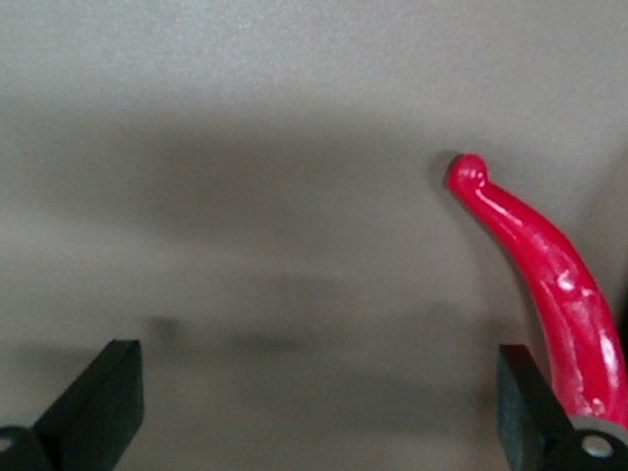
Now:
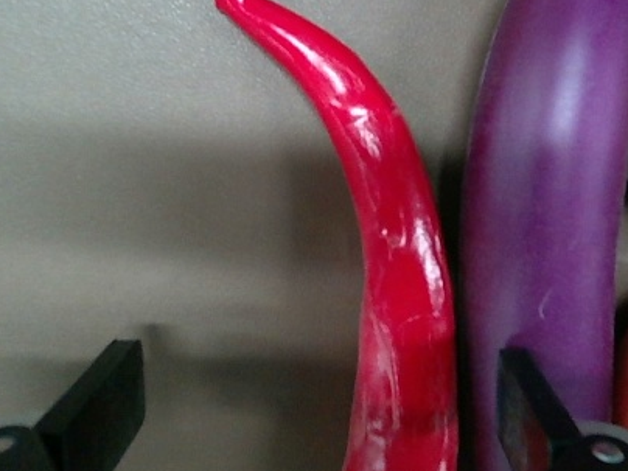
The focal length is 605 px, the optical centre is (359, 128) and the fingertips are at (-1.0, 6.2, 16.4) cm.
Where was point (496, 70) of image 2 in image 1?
out of view
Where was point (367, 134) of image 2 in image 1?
[579, 312]
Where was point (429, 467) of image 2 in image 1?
out of view
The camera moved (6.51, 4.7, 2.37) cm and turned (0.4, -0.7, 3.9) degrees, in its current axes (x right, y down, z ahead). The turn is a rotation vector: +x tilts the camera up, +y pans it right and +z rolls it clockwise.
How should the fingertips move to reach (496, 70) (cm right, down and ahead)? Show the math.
In image 1: out of view, so can't triangulate
Depth by eye ≈ 15.0 cm
Right of the camera = (x − centre x) × depth ÷ focal length = (496 − 359) × 15.0 ÷ 605 = 3.4 cm
Down from the camera = (y − centre y) × depth ÷ focal length = (70 − 128) × 15.0 ÷ 605 = -1.4 cm
From the fingertips = (right, down, depth) − fingertips = (3.4, -1.4, 15.0) − (-1.0, 6.2, 16.4) = (4.4, -7.6, -1.4) cm
Between the fingers? no
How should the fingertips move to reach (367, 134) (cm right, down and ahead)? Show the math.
In image 1: (579, 312)
Lens distortion: small
Without the rotation = (579, 312) rotated by (-0.4, 0.7, -3.9) degrees = (600, 302)
Disparity in x = 600 − 367 = 233 px
Pixels from centre = 600 − 359 = 241 px
Depth = (focal length × move right − pixels from centre × move ahead) ÷ disparity = (605 × 6.51 − 241 × 2.37) ÷ 233 = (3938.55 − 571.17) ÷ 233 = 3367.38 ÷ 233 = 14.5 cm
Right of the camera = (x − centre x) × depth ÷ focal length = (367 − 359) × 14.5 ÷ 605 = 0.2 cm
Down from the camera = (y − centre y) × depth ÷ focal length = (134 − 128) × 14.5 ÷ 605 = 0.1 cm
From the fingertips = (right, down, depth) − fingertips = (0.2, 0.1, 14.5) − (-1.0, 6.2, 16.4) = (1.2, -6.1, -1.9) cm
Between the fingers? no
